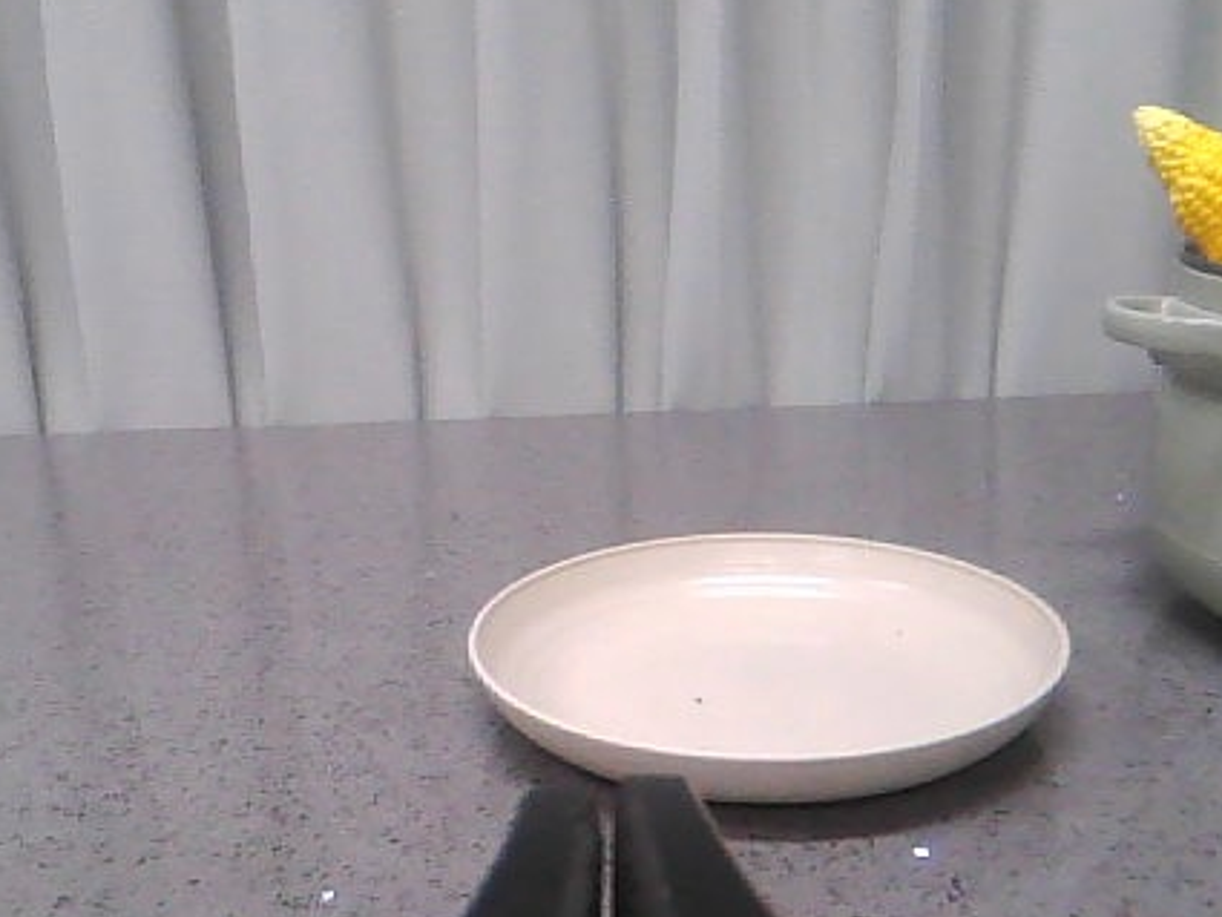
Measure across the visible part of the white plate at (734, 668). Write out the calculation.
True size ~ 18.8 cm
Edges: (472, 668), (1062, 668)
Size in the image = 1062 - 472 = 590 px
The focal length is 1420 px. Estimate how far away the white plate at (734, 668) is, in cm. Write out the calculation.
Depth = focal length * true size / size in the image = 1420 * 18.8 / 590 = 45.2 cm
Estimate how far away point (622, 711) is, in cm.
46.3
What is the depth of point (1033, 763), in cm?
43.6
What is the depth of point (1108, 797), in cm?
41.5
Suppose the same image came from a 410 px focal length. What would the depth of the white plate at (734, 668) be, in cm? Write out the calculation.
Depth = focal length * true size / size in the image = 410 * 18.8 / 590 = 13.1 cm
